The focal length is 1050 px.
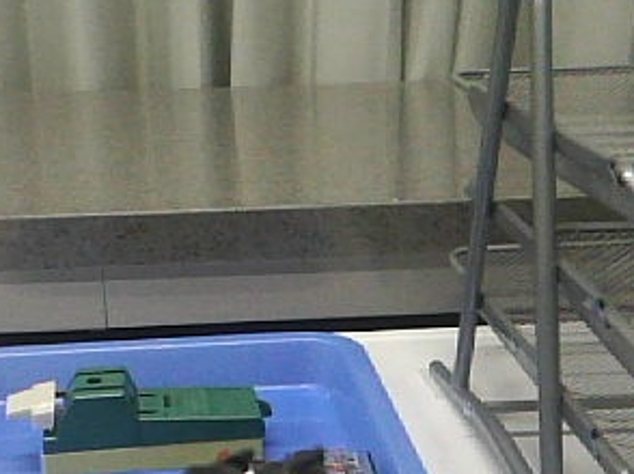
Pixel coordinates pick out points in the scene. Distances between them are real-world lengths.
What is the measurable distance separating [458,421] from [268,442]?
0.116m

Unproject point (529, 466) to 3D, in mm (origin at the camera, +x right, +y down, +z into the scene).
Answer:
(106, 115, 532)

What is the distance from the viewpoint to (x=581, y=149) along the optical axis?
1.460 feet

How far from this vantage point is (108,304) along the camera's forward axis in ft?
2.456

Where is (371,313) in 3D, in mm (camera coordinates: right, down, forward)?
(40, 56, 777)

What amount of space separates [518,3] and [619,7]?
85.7 cm

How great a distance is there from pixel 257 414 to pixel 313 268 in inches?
8.10

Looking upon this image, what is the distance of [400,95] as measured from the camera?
1189 mm

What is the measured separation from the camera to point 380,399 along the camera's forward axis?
58.9 cm

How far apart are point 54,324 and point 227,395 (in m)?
0.214

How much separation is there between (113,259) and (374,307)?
19.3 cm

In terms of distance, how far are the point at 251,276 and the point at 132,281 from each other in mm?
85

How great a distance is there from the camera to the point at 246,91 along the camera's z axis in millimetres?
1233

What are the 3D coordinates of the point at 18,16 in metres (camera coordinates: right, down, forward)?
(-0.353, -0.261, 1.247)

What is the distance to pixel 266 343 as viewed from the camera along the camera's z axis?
2.191ft

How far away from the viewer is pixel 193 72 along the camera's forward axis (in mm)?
1259

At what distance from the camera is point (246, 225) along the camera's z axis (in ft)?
2.420

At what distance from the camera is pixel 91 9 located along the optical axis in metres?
1.217
